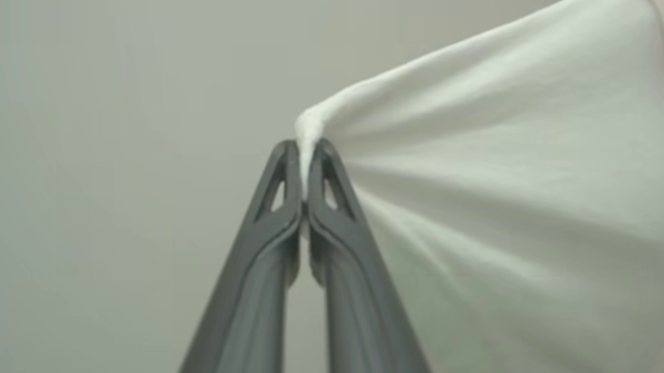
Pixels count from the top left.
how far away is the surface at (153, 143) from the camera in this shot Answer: 0.352 metres.
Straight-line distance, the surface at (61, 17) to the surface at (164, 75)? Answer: 0.088 metres.
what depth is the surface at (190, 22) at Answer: 0.315 metres.
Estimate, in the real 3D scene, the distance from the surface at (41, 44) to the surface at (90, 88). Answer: 0.048 metres.
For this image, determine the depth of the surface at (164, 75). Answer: 0.329 metres.
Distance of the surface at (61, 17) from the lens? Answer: 0.300 metres.
